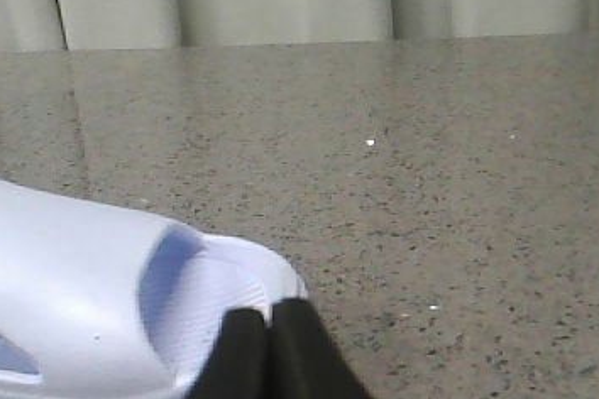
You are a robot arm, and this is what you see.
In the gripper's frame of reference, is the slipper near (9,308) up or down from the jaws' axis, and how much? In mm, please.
58 down
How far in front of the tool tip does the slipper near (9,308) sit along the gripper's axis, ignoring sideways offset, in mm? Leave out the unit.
108
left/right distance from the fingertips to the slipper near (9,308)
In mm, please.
74 left
